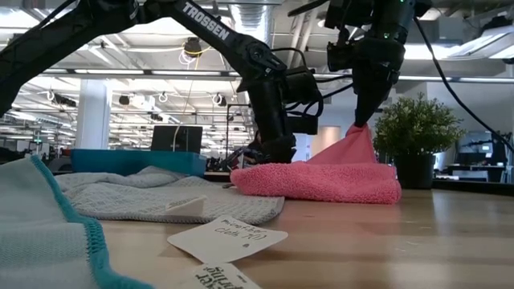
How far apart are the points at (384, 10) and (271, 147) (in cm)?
27.2
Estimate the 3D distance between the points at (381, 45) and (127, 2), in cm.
39.3
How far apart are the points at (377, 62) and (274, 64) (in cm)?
18.2
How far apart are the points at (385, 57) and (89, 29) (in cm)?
45.1
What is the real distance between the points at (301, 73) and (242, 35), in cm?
13.2
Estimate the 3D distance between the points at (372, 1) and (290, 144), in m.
0.26
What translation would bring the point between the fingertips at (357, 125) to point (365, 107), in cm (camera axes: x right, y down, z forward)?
0.8, -2.7, -1.3
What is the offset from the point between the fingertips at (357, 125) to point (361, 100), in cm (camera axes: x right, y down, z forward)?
0.2, -3.8, -1.2
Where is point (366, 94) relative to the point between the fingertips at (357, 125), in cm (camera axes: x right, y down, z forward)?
0.9, -4.8, -1.3
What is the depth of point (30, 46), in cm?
39.1
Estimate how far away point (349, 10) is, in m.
0.41
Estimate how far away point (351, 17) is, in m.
0.41
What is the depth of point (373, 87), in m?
0.41
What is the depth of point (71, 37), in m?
0.41
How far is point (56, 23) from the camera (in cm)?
40.3
